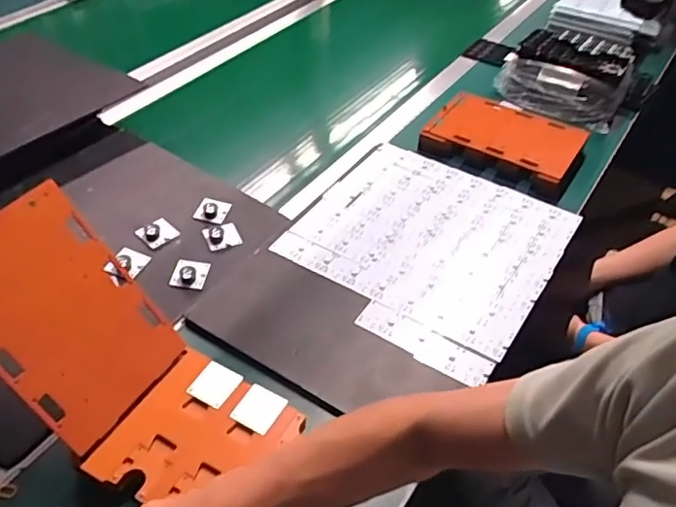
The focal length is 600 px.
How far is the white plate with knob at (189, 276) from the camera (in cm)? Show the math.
Edges: (172, 272), (207, 277)
Physical size ≈ 4.8 cm
Size in pixels = √((207 - 172)² + (277 - 272)²) = 35 px
Depth = focal length · physical size / size in pixels = 600 · 4.8 / 35 = 82.3 cm
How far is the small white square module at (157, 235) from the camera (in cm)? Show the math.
Edges: (134, 232), (180, 235)
Physical size ≈ 6.7 cm
Size in pixels = √((180 - 134)² + (235 - 232)²) = 46 px
Depth = focal length · physical size / size in pixels = 600 · 6.7 / 46 = 87.4 cm
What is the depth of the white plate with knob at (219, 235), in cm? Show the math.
Edges: (206, 241), (238, 232)
Physical size ≈ 4.9 cm
Size in pixels = √((238 - 206)² + (241 - 232)²) = 33 px
Depth = focal length · physical size / size in pixels = 600 · 4.9 / 33 = 89.1 cm
